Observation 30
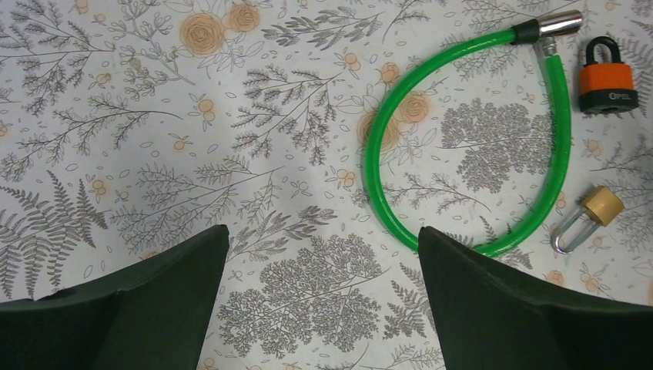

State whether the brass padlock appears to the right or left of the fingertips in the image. Right.
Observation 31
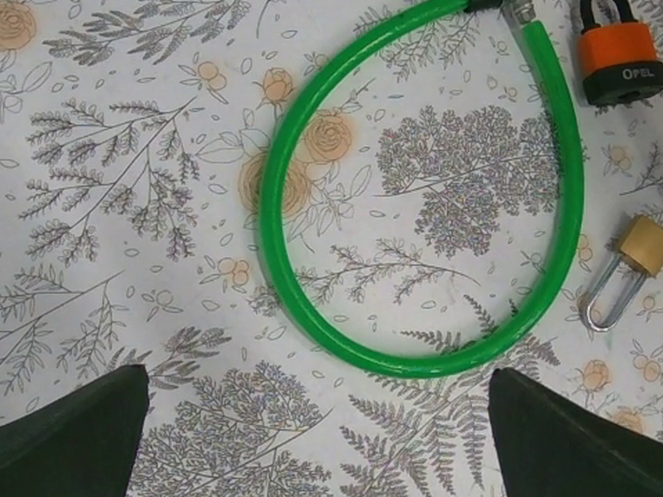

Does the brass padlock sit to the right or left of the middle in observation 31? Right.
